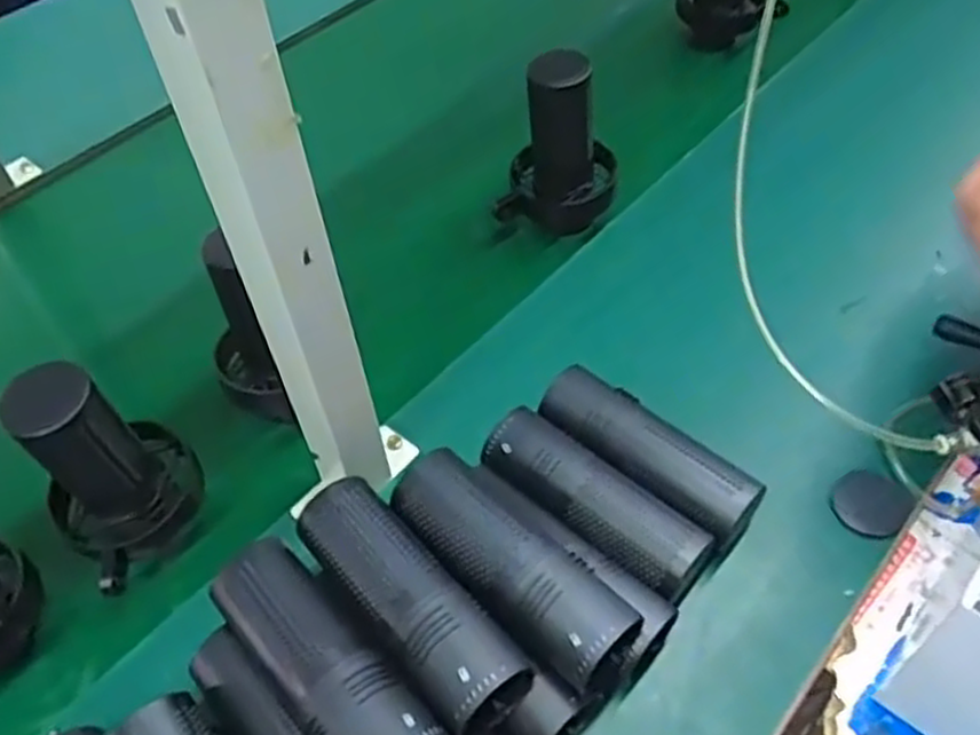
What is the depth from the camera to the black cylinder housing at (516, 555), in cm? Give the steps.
Edge pixels: (403, 476), (620, 664)
Actual size across the view ≈ 17.4 cm
Size in pixels = √((620 - 403)² + (664 - 476)²) = 287 px
Focal length ≈ 840 px
Depth = focal length · actual size / size in pixels = 840 · 17.4 / 287 = 50.9 cm
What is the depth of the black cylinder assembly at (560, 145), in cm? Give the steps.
Edge pixels: (587, 59), (546, 232)
Actual size across the view ≈ 15.8 cm
Size in pixels = √((587 - 546)² + (232 - 59)²) = 178 px
Depth = focal length · actual size / size in pixels = 840 · 15.8 / 178 = 74.6 cm
